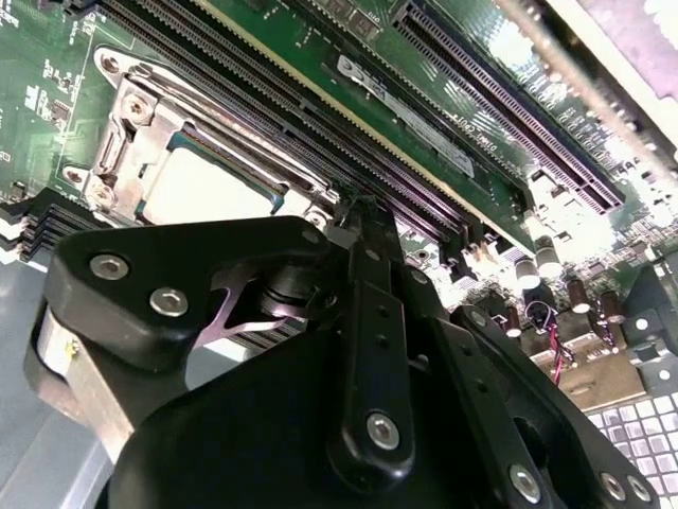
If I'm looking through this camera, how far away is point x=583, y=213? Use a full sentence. Point x=583, y=213 sits 14.5 centimetres from the camera.
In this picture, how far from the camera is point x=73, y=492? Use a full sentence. Point x=73, y=492 is at a depth of 16.6 centimetres.
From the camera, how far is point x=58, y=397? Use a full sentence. Measured from the camera, point x=58, y=397 is 7.9 centimetres away.
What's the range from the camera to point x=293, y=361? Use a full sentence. The distance between the lens and point x=293, y=361 is 7.8 centimetres.
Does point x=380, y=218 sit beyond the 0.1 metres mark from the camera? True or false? true
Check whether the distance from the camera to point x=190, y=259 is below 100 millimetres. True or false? true
